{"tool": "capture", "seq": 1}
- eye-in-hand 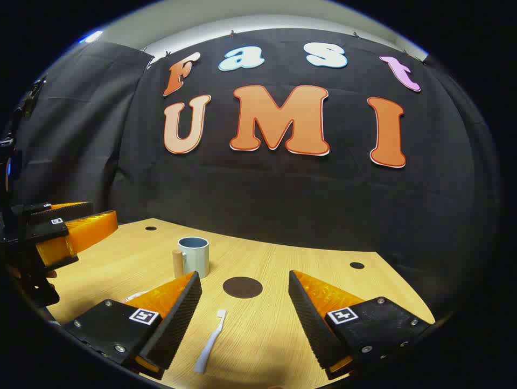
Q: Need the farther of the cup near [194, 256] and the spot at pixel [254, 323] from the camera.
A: The cup near [194, 256]
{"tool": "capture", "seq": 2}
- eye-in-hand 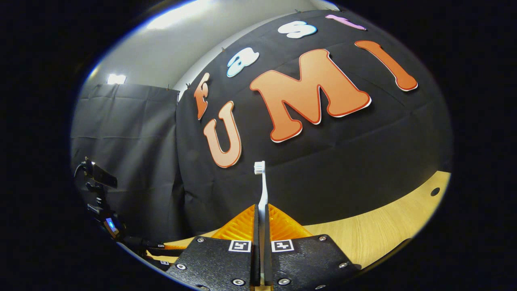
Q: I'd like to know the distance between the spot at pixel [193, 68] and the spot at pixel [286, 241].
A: 225.2 cm
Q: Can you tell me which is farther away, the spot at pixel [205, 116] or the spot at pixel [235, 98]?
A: The spot at pixel [205, 116]
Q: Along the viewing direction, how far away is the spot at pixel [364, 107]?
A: 26.2 cm
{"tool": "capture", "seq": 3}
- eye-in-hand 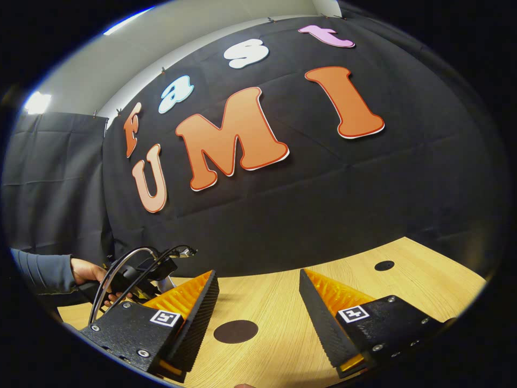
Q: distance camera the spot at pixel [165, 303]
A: 7.8 cm
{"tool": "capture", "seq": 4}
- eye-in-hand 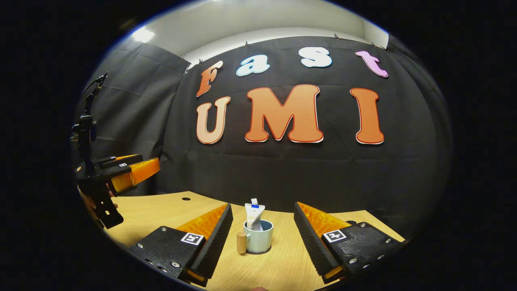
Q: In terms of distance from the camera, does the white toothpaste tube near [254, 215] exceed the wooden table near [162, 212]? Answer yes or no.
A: No
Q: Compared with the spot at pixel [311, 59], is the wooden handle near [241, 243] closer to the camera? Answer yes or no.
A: Yes
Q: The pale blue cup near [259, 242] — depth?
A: 23.4 cm
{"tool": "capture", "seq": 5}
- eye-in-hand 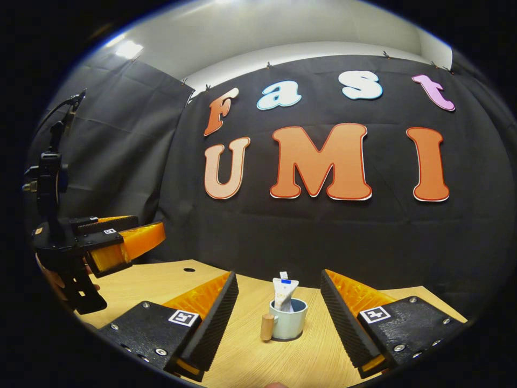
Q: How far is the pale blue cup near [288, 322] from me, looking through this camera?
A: 22.8 cm
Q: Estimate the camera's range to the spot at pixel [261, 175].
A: 69.5 cm
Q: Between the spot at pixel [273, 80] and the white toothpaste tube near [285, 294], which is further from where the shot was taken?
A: The spot at pixel [273, 80]
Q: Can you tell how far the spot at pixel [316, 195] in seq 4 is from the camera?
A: 49.8 cm
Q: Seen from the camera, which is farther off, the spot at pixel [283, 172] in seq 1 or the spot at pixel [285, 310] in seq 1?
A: The spot at pixel [283, 172] in seq 1
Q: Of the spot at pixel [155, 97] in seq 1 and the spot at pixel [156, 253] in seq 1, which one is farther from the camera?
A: The spot at pixel [155, 97] in seq 1
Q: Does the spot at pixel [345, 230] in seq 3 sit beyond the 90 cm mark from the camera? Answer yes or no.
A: No
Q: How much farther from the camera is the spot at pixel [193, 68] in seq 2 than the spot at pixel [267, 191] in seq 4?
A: 81.8 cm
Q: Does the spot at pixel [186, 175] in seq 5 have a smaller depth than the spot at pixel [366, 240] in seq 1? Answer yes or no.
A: No
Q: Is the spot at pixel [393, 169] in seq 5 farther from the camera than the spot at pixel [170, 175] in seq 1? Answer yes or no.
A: No
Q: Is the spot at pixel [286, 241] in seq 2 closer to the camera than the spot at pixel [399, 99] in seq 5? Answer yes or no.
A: Yes
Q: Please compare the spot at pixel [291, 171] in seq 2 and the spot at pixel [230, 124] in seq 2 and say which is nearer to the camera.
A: The spot at pixel [291, 171] in seq 2
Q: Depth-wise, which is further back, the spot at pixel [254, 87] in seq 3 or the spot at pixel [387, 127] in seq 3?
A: The spot at pixel [254, 87] in seq 3
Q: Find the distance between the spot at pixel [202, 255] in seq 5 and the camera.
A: 84.7 cm
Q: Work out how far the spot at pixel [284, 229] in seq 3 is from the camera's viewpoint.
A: 49.8 cm
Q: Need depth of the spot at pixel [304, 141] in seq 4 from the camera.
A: 52.2 cm
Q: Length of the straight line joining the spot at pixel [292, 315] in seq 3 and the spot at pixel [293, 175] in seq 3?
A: 38.9 cm
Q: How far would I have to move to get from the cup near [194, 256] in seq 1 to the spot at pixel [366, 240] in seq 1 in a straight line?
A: 58.7 cm
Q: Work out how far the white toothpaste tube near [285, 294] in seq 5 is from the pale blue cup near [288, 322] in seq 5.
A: 7.2 cm
